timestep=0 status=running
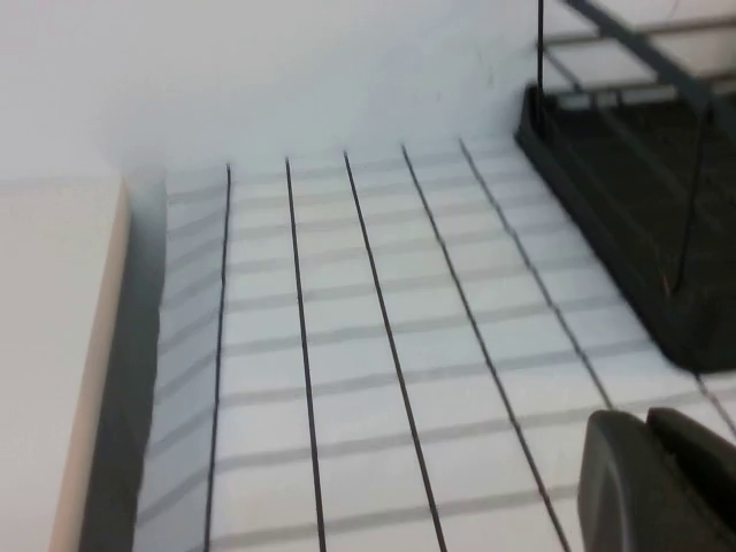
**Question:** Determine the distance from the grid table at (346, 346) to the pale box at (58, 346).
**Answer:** Taking depth into account, the grid table at (346, 346) and the pale box at (58, 346) are 19.1 centimetres apart.

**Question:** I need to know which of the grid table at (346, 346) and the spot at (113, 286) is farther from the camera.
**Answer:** Of the grid table at (346, 346) and the spot at (113, 286), the one sitting further away is the spot at (113, 286).

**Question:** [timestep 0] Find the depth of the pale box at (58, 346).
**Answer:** The picture puts the pale box at (58, 346) at a depth of 46.7 centimetres.

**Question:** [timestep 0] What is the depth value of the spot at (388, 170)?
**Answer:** Seen from the camera, the spot at (388, 170) lies at a depth of 65.8 centimetres.

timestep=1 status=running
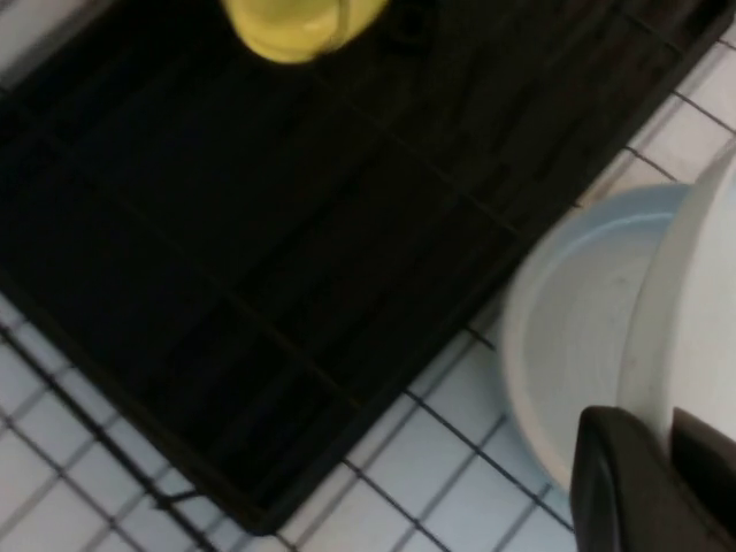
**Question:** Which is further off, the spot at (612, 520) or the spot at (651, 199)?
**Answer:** Ranking the spot at (612, 520) and the spot at (651, 199) by depth, the farther comes out as the spot at (651, 199).

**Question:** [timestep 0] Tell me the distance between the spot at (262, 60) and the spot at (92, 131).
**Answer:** The real-world distance between the spot at (262, 60) and the spot at (92, 131) is approximately 16.2 centimetres.

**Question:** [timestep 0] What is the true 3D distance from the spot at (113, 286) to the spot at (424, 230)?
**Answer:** distance from the spot at (113, 286) to the spot at (424, 230) is roughly 24.9 centimetres

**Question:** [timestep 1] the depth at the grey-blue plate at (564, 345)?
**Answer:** Relative to the camera, the grey-blue plate at (564, 345) sits at a depth of 37.3 centimetres.

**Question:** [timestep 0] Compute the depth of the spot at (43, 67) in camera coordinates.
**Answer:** The spot at (43, 67) lies at roughly 57.8 centimetres from the camera.

